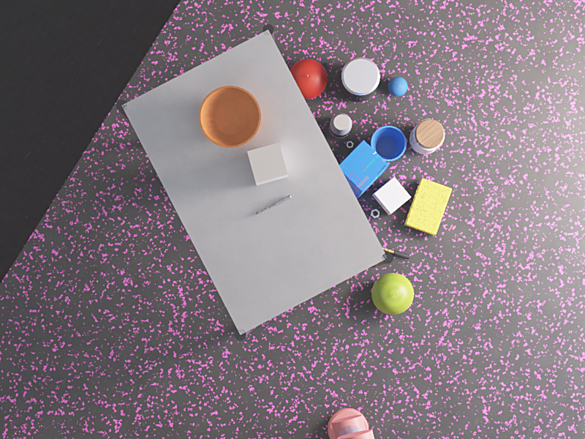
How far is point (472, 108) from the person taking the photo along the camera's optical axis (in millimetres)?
2870

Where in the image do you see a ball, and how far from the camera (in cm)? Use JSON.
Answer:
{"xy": [397, 86], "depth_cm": 283.3}

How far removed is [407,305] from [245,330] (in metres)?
0.62

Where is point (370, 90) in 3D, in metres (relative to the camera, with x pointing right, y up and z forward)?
(0.150, 0.248, 2.762)

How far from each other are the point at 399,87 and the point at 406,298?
0.42 m

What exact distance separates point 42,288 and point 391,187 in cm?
72.0

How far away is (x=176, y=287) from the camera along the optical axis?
9.360 ft

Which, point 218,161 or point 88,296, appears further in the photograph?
point 88,296

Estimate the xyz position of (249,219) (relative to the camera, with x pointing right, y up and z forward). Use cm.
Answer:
(-6.7, -0.1, 225.6)

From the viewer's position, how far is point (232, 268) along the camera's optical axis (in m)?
2.25

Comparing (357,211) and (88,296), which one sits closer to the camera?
(357,211)

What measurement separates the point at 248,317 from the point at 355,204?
9.60 inches

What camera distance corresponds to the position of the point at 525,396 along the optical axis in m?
2.84

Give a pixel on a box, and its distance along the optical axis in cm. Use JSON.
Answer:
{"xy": [363, 167], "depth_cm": 265.7}

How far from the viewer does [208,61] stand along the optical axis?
7.441 feet

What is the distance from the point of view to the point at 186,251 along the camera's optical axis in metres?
2.86

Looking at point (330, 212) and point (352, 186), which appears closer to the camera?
point (330, 212)

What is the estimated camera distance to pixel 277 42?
2.88 meters

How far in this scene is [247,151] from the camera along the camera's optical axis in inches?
89.03
